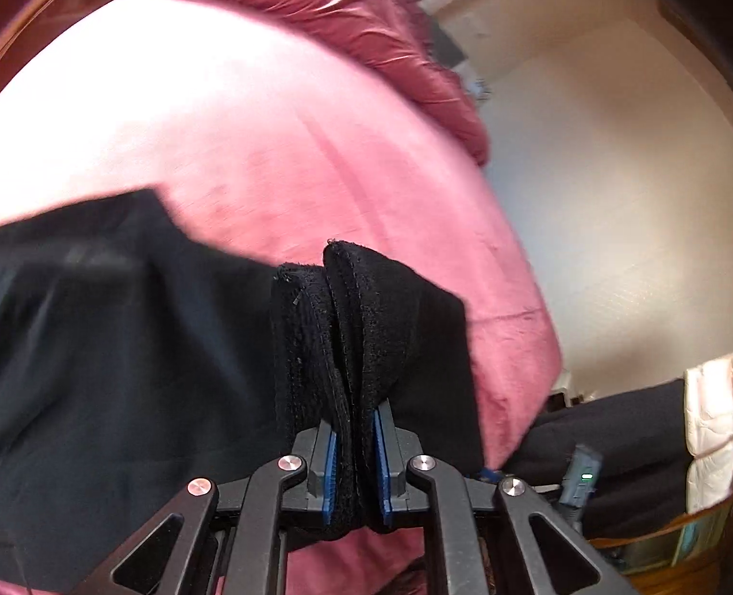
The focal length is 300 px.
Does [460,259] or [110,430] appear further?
[460,259]

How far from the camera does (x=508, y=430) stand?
18.54 inches

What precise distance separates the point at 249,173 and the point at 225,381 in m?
0.22

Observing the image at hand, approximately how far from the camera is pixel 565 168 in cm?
143.6

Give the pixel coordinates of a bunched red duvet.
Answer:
(410, 53)

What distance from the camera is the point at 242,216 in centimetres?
24.8

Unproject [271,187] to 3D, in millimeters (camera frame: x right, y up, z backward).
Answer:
(-98, 119, -287)

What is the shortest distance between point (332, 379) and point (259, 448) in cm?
10.0

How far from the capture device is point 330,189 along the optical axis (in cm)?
35.5

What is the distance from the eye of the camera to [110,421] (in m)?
0.10

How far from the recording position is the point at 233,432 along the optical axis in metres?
0.15

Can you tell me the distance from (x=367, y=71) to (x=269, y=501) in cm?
110.0

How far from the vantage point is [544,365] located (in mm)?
799

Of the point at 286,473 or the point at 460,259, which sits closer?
the point at 286,473

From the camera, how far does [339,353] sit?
110 millimetres

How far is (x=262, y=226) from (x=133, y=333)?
160 millimetres

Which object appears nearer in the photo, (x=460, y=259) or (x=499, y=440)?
(x=499, y=440)

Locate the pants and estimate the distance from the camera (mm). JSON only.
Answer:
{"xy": [342, 336], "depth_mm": 109}

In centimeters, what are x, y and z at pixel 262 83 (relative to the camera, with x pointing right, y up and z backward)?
(-16.1, 35.1, -36.3)
